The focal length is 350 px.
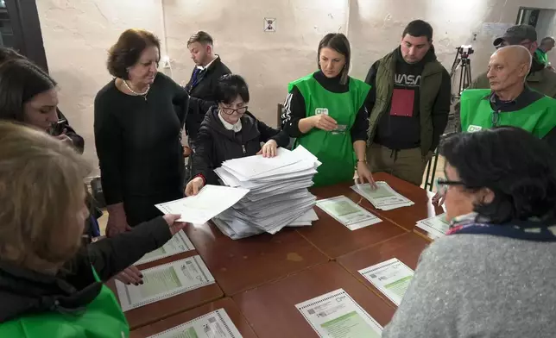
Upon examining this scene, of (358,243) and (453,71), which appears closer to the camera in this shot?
(358,243)

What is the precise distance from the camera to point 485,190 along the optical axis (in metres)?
0.72

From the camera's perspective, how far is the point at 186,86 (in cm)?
329

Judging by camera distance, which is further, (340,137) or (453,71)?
(453,71)

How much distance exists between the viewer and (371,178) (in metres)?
1.81

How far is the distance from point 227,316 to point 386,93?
185 centimetres

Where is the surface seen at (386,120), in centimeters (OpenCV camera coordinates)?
(73, -33, 238)

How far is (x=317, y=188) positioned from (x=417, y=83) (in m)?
1.07

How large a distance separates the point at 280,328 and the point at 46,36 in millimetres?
3050

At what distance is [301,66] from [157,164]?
9.00 ft

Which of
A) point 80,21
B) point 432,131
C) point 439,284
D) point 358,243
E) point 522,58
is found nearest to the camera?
point 439,284

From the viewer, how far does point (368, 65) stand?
446cm

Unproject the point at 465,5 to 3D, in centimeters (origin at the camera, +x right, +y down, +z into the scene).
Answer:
(258, -225, 488)

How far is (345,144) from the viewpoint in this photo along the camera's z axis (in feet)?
6.53

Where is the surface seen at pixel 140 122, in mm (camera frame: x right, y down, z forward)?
(-613, -209, 1579)

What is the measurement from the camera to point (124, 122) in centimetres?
155

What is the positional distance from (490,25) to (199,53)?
14.9 ft

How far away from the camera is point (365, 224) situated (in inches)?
57.0

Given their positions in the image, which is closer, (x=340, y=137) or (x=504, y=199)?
(x=504, y=199)

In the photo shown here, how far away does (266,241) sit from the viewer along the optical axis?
51.9 inches

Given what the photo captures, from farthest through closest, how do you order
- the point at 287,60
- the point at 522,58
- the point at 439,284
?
1. the point at 287,60
2. the point at 522,58
3. the point at 439,284

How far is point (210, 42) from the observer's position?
3043 millimetres

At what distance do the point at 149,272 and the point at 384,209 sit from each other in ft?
3.31
